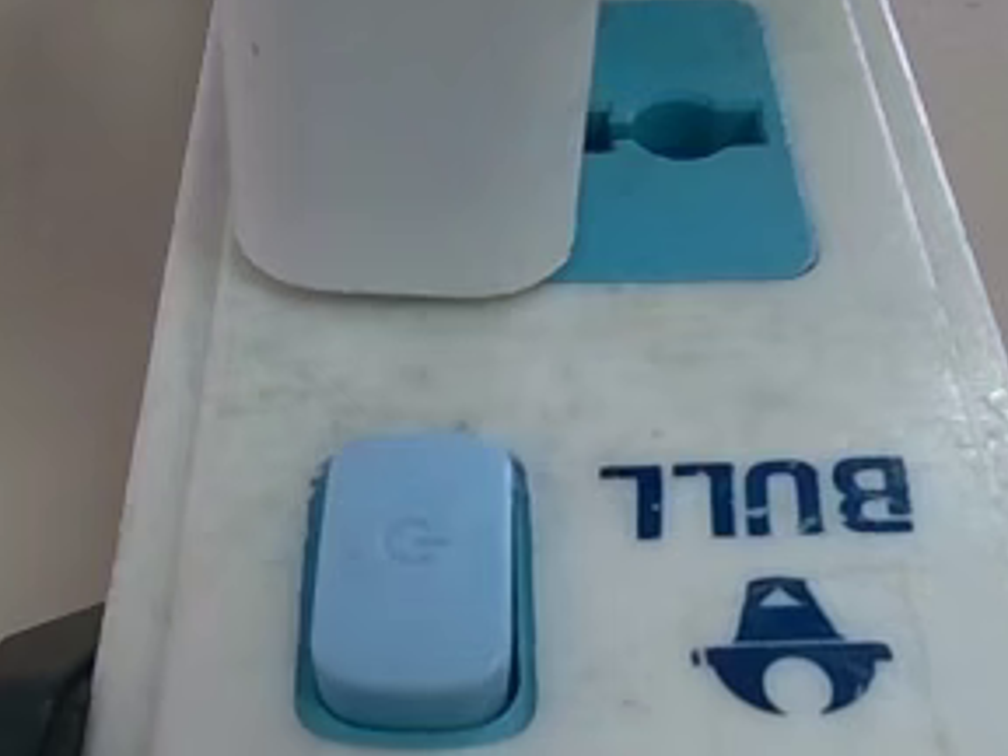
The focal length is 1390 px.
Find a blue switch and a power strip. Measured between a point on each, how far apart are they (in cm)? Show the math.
Blue switch: pixel (411, 593), depth ≈ 7.6 cm
Power strip: pixel (901, 740), depth ≈ 7.4 cm
Gap in the image plane ≈ 2.7 cm
Depth gap = 7.6 - 7.4 = 0.2 cm
Total distance = sqrt(gap in the image plane^2 + depth gap^2) = sqrt(2.7^2 + 0.2^2) = 2.7 cm
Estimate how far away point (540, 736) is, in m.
0.075
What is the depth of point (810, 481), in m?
0.084
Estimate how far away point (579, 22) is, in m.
0.083
